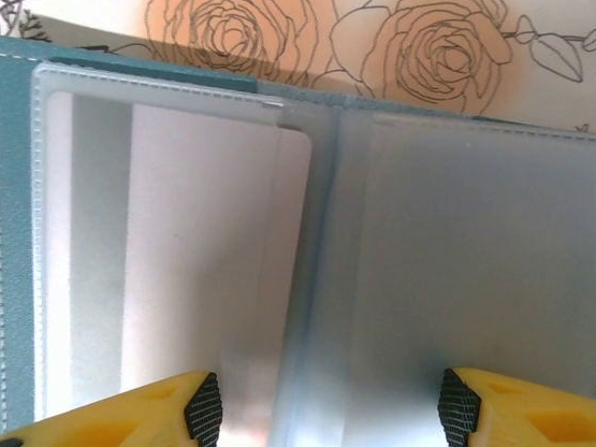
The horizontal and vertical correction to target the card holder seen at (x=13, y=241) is 2.8 in to the left and 1.2 in up.
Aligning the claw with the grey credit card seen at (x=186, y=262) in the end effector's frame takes 1.2 in to the left and 1.1 in up.
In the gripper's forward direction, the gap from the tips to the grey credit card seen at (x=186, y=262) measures 0.3 in.
